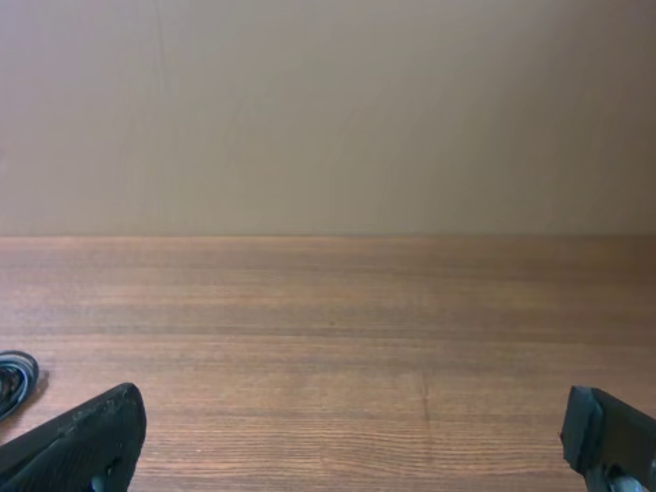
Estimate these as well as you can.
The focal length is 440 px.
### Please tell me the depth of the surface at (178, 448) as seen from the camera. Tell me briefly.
Roughly 31.3 cm.

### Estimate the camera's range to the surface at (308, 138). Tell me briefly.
57.5 cm, roughly.

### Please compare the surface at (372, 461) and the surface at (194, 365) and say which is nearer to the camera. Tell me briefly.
The surface at (372, 461), I think.

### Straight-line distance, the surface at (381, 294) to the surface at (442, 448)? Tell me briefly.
Close to 20.4 cm.

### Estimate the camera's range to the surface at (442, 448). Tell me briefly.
30.1 cm.

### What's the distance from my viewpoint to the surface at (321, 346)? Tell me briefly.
Estimated at 40.9 cm.

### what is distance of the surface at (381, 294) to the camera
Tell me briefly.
The camera is 48.4 cm from the surface at (381, 294).

